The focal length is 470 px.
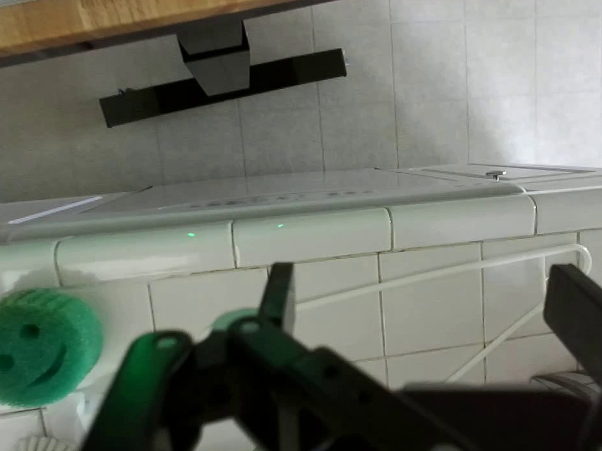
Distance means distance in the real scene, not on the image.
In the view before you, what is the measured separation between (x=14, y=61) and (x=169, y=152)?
84.9cm

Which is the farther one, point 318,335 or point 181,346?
point 318,335

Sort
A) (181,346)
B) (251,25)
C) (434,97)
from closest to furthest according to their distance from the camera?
(181,346) < (251,25) < (434,97)

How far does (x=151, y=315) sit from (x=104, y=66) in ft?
3.405

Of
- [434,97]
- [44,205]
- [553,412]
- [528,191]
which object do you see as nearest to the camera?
[553,412]

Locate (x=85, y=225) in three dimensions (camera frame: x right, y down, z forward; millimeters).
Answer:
(-219, 0, 499)

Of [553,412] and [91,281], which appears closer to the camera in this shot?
[553,412]

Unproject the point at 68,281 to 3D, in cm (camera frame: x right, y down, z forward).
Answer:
(-21.2, 5.1, 44.9)

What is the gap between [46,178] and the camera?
1.328 metres

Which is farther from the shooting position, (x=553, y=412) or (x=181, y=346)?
(x=181, y=346)

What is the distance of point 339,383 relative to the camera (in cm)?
8.8

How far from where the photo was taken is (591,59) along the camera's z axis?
1470mm

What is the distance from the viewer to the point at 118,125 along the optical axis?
1312mm

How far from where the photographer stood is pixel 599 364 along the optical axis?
0.409 feet

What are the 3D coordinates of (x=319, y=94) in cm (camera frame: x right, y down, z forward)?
(5.6, -37.6, 135.4)

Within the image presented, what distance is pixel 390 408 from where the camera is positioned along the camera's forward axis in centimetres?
8.0

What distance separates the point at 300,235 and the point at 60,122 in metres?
1.092

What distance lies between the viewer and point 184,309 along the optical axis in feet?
1.516

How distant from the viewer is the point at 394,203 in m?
0.488

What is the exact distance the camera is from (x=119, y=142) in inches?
51.99

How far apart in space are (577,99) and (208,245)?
1489mm

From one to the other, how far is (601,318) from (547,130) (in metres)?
1.568

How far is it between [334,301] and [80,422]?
0.265 metres
